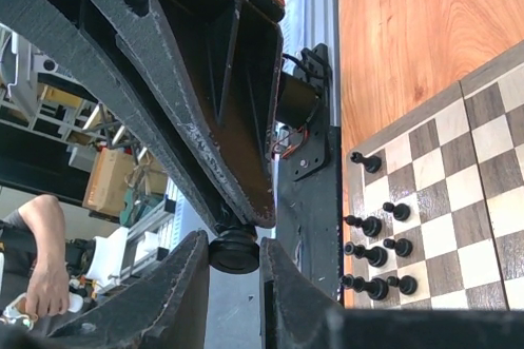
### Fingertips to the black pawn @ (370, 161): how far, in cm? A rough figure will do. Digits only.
32

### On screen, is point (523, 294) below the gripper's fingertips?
yes

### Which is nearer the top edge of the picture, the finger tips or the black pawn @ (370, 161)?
the black pawn @ (370, 161)

